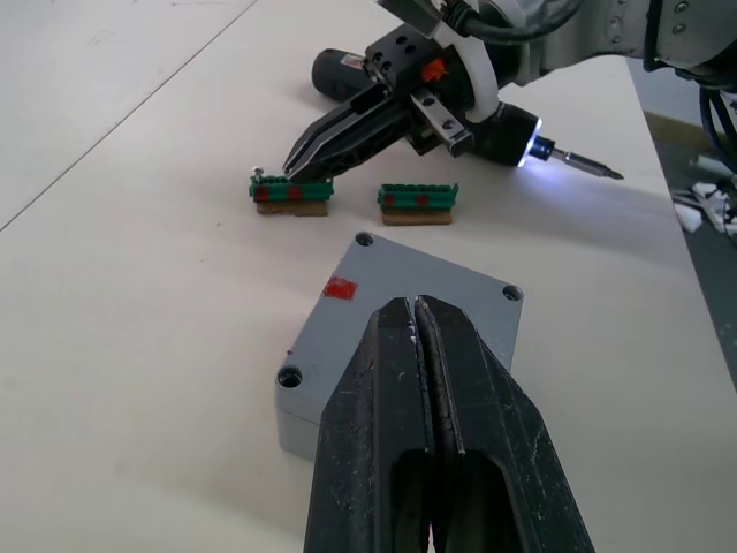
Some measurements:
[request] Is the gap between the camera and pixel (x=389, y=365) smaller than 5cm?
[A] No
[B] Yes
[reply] A
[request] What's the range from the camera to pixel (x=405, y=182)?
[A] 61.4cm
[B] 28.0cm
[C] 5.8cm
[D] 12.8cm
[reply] B
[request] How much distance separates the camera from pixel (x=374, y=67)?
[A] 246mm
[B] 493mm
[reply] A
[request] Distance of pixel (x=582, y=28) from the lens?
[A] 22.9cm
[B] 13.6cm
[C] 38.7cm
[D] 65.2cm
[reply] A
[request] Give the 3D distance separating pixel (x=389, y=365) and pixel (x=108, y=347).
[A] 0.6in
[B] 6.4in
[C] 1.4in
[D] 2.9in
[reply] B
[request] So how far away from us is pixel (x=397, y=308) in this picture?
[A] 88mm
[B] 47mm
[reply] A
